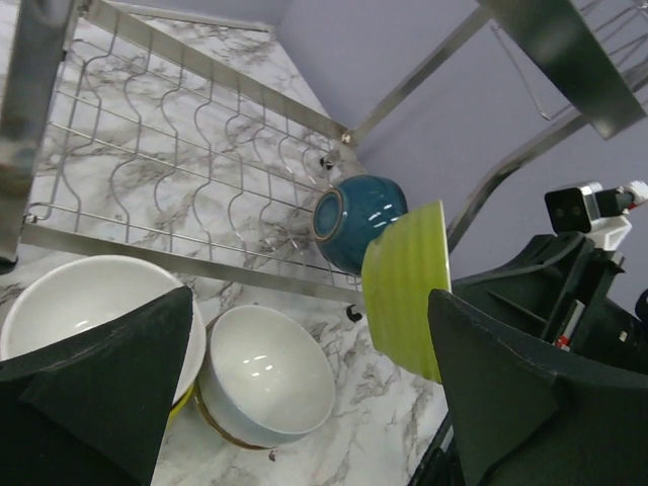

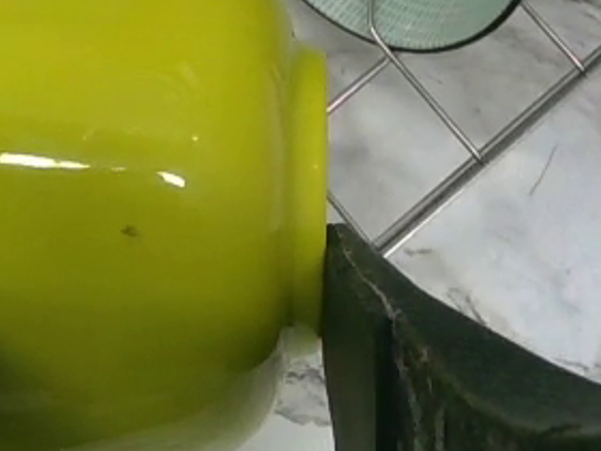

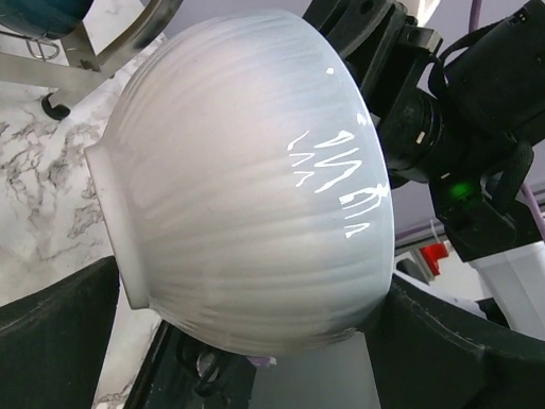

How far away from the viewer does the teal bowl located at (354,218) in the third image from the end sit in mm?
422
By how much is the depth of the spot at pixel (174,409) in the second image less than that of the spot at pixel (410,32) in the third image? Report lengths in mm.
83
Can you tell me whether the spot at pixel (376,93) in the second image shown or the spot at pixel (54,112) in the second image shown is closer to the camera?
spot at pixel (54,112) in the second image shown
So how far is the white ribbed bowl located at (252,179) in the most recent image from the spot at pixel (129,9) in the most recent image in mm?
503
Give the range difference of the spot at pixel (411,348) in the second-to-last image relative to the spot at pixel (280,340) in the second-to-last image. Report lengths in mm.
-37
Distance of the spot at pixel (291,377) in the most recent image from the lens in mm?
524
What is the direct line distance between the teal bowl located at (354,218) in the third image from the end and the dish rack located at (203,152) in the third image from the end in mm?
224
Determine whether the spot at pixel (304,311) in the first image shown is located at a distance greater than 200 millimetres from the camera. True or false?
true
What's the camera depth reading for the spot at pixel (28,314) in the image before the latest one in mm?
110
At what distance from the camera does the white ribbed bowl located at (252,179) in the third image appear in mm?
95
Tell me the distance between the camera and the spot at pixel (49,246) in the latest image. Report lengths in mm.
312
